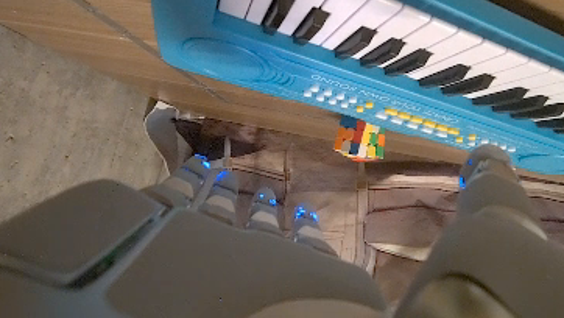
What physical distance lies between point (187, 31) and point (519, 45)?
18.8cm

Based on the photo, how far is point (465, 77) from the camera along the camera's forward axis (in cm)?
21.1

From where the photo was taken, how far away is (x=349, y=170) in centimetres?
83.3

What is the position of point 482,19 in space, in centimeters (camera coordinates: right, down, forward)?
(10.2, -6.6, 16.8)

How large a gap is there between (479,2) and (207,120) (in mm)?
837

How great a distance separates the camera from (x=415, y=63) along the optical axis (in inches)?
7.85

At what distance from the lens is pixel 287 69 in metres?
0.237

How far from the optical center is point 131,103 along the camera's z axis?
78.0 cm

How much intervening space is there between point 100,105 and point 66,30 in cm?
27.3

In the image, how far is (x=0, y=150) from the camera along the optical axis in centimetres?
53.3

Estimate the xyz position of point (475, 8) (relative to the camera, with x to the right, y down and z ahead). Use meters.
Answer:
(0.098, -0.070, 0.166)

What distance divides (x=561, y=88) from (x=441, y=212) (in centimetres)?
68.7

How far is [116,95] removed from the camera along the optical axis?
0.732 m

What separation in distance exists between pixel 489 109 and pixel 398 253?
2.112 feet

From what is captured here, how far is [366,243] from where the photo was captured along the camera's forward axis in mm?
831

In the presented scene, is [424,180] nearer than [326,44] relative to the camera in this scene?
No

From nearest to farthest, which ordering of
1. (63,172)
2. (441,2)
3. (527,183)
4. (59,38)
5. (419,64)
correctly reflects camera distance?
(441,2) < (419,64) < (59,38) < (63,172) < (527,183)

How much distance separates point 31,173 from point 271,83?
1.688 feet

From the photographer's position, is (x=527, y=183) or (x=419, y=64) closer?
(x=419, y=64)

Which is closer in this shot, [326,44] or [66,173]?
[326,44]

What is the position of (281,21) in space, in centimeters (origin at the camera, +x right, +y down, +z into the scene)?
(0.0, -7.1, 19.0)

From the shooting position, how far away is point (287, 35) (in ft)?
0.686

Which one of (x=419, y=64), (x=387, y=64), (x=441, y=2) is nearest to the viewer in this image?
(x=441, y=2)
